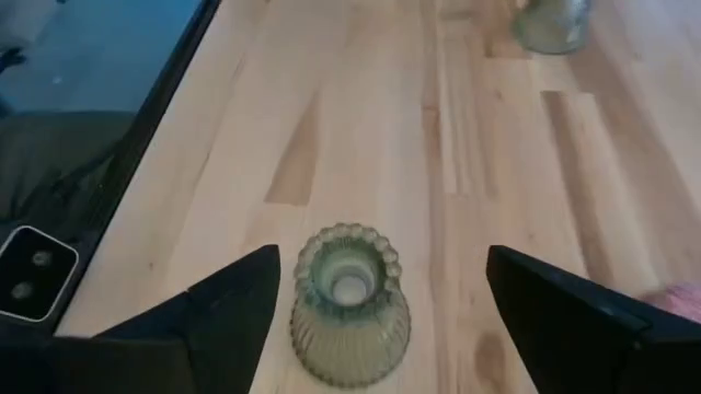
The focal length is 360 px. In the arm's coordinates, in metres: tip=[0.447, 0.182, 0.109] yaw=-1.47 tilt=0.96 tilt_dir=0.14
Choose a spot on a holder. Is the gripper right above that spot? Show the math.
Holder: pixel (349, 301)
Where the gripper would land: (388, 285)
Offset right in the picture: about -0.014 m
Offset up in the picture: about -0.005 m
Picture right, in the arm's axes = (cos(yaw), sin(yaw)) = (cos(-1.47), sin(-1.47)) = (0.101, -0.995)
Picture up, in the arm's axes = (-sin(yaw), cos(yaw)) = (0.995, 0.101)
Move = offset right * picture right + offset up * picture up = -0.014 * (0.101, -0.995) + (-0.005) * (0.995, 0.101) = (-0.006, 0.013) m
Target = tip + move = (0.447, 0.182) + (-0.006, 0.013) = (0.441, 0.195) m
Distance to move = sqrt((-0.006)^2 + 0.013^2) = 0.014 m
Lined up (within 0.02 m)? 0.014 < 0.02, so yes
